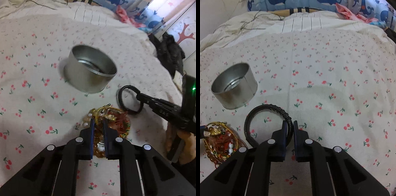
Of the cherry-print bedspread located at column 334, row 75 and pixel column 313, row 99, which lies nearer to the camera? pixel column 313, row 99
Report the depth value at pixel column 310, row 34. approximately 31.5 centimetres
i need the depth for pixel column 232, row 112 approximately 15.0 centimetres
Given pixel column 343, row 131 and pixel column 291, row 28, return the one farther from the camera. pixel column 291, row 28
